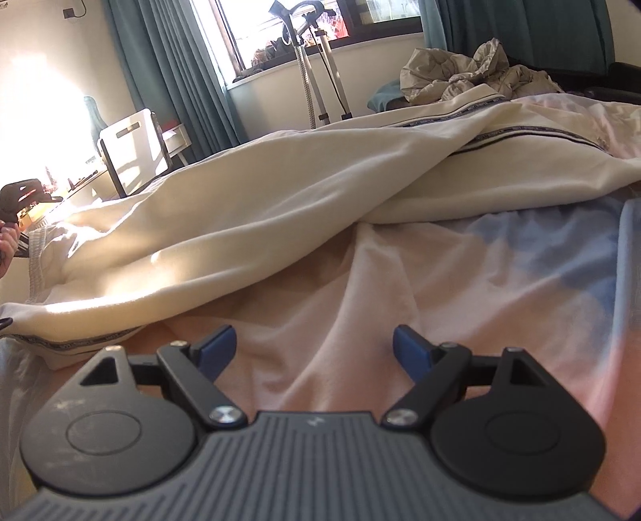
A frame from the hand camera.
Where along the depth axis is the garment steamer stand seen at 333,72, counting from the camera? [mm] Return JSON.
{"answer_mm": 1097}
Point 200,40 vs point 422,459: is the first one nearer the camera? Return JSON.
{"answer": false}
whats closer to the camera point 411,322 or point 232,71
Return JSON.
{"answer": "point 411,322"}
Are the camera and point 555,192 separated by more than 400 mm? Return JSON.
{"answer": false}
